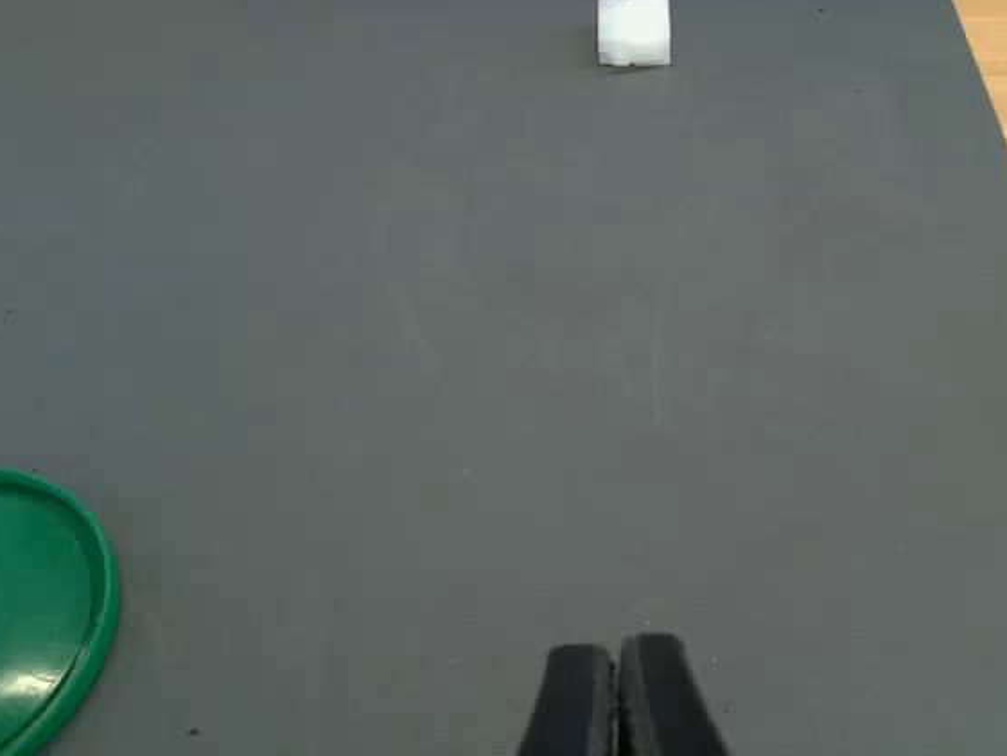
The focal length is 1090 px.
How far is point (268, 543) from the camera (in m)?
0.28
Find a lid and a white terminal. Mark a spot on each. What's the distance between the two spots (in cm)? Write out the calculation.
Lid: pixel (51, 561), depth ≈ 27.1 cm
White terminal: pixel (625, 31), depth ≈ 37.9 cm
Difference in the image plane ≈ 22.5 cm
Depth difference = 37.9 - 27.1 = 10.8 cm
Straight-line distance = sqrt(difference in the image plane^2 + depth difference^2) = sqrt(22.5^2 + 10.8^2) = 25.0 cm
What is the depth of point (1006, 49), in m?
0.38
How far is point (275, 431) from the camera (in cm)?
29.9
